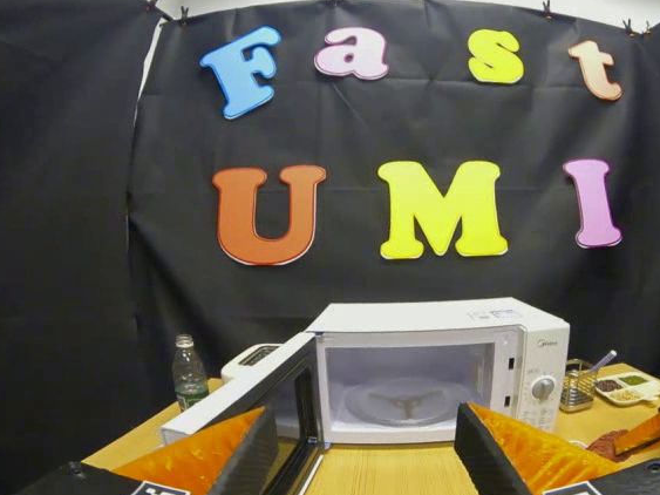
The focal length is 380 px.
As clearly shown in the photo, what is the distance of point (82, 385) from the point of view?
2.421ft

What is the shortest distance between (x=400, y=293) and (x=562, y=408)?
0.498m

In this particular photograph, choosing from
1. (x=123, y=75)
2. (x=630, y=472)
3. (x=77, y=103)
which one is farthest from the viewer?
(x=123, y=75)

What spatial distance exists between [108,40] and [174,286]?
2.751 ft

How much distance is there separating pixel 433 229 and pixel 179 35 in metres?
1.089

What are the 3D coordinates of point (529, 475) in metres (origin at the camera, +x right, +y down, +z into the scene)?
(0.054, 0.075, 0.077)

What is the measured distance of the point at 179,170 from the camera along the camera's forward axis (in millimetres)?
970

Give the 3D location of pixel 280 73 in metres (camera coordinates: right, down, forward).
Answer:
(-0.158, -0.577, 0.990)

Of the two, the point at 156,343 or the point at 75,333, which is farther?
the point at 156,343

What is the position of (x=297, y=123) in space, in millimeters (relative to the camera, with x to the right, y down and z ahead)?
(-97, -386, 982)

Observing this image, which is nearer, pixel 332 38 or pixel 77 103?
pixel 77 103

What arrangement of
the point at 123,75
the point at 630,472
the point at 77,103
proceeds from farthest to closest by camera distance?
1. the point at 123,75
2. the point at 77,103
3. the point at 630,472

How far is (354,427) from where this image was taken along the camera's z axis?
54.4cm

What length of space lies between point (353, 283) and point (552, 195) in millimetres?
604

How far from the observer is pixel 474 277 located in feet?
2.942

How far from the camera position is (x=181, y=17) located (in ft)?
3.521

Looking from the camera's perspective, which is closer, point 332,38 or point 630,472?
point 630,472

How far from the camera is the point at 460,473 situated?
426 mm

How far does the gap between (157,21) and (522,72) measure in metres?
1.208

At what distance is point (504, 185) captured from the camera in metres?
0.916

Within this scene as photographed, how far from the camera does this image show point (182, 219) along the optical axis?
954 millimetres

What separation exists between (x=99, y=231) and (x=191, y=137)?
393 millimetres

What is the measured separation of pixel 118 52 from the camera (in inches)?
32.82
